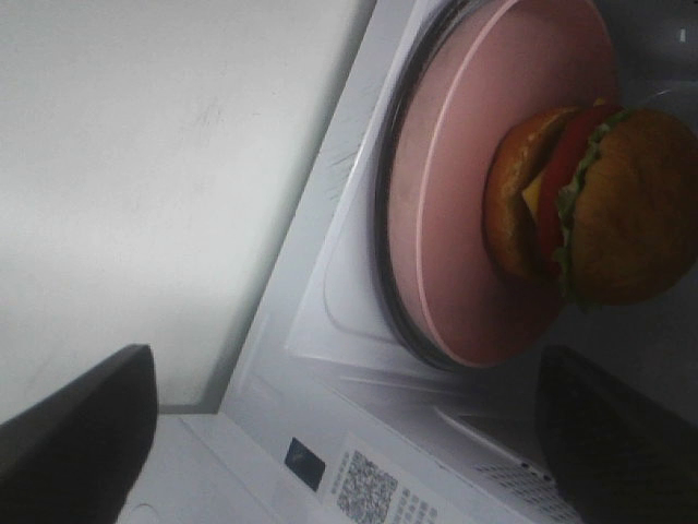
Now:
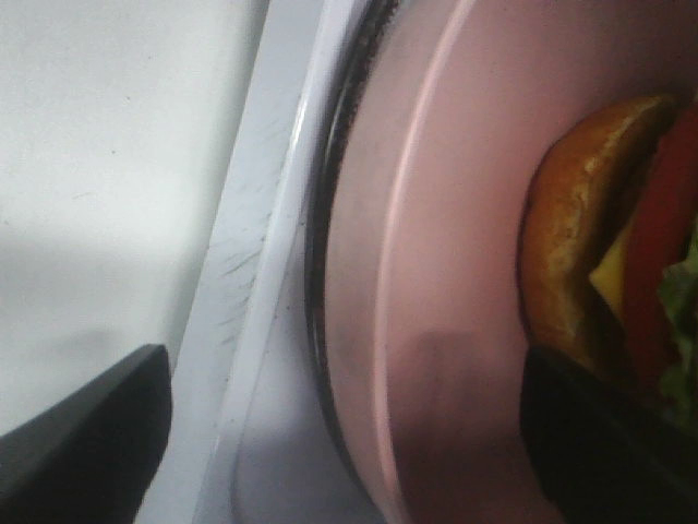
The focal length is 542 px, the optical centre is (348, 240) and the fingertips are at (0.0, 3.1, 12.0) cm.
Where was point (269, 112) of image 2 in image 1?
[366, 82]
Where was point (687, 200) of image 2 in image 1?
[575, 154]
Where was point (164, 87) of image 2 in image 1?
[304, 57]
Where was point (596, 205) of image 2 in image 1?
[531, 159]
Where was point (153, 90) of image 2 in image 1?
[298, 60]
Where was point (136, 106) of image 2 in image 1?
[289, 68]
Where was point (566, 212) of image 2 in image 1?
[514, 161]
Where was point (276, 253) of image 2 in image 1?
[365, 152]
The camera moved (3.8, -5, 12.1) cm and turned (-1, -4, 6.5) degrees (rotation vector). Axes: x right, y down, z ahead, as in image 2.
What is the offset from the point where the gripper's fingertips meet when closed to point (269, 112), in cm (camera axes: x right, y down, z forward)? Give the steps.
Match in image 1: (366, 82)
Lens distortion: small
With the camera's turn undone = (366, 82) rotated by (1, 4, -6.5) degrees = (385, 68)
Shift in x = 385 − 269 = 116 px
Pixels from centre = 385 − 348 = 37 px
Depth = (focal length × move right − pixels from centre × move ahead) / shift = (542 × 3.8 − 37 × 12.1) / 116 = (2059.6 − 447.7) / 116 = 1611.9 / 116 = 13.9 cm
Right of the camera = (x − centre x) × depth / focal length = (269 − 348) × 13.9 / 542 = -2.0 cm
Down from the camera = (y − centre y) × depth / focal length = (112 − 240) × 13.9 / 542 = -3.3 cm
From the fingertips = (right, down, depth) − fingertips = (-2.0, -3.3, 13.9) − (0.0, 3.1, 12.0) = (-2.0, -6.4, 1.9) cm
Would closing now pinch that exact spot? no
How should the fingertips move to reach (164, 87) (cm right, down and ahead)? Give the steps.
Match in image 1: (304, 57)
Lens distortion: small
With the camera's turn undone = (304, 57) rotated by (1, 4, -6.5) degrees = (321, 51)
Shift in x = 321 − 164 = 157 px
Pixels from centre = 321 − 348 = -27 px
Depth = (focal length × move right − pixels from centre × move ahead) / shift = (542 × 3.8 − (-27) × 12.1) / 157 = (2059.6 − (-326.7)) / 157 = 2386.3 / 157 = 15.2 cm
Right of the camera = (x − centre x) × depth / focal length = (164 − 348) × 15.2 / 542 = -5.2 cm
Down from the camera = (y − centre y) × depth / focal length = (87 − 240) × 15.2 / 542 = -4.3 cm
From the fingertips = (right, down, depth) − fingertips = (-5.2, -4.3, 15.2) − (0.0, 3.1, 12.0) = (-5.2, -7.4, 3.2) cm
Would closing now pinch that exact spot? no
